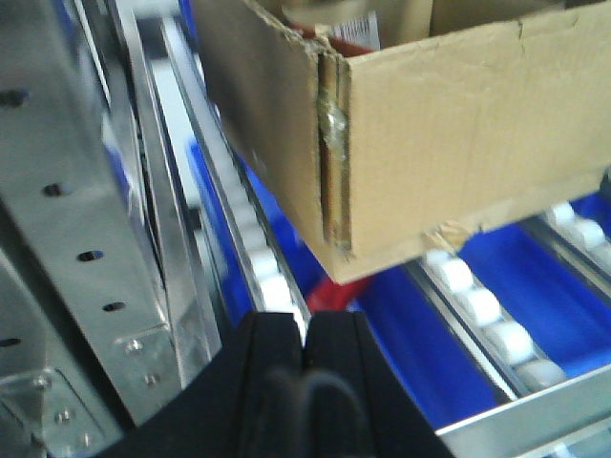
<question>Which one is deeper in the image, the spot at [492, 365] or the spot at [478, 48]? Use a full sentence.</question>
<answer>Seen from the camera, of the spot at [478, 48] and the spot at [492, 365] the further one is the spot at [492, 365].</answer>
<question>Which one is deeper in the image, the spot at [450, 281] or the spot at [20, 405]? Use a full sentence.</question>
<answer>Seen from the camera, of the spot at [20, 405] and the spot at [450, 281] the further one is the spot at [450, 281].</answer>
<question>What depth would a depth sensor at the camera report for the spot at [450, 263], in cm? Use a full sentence.</question>
<answer>The range from the camera to the spot at [450, 263] is 38.3 centimeters.</answer>
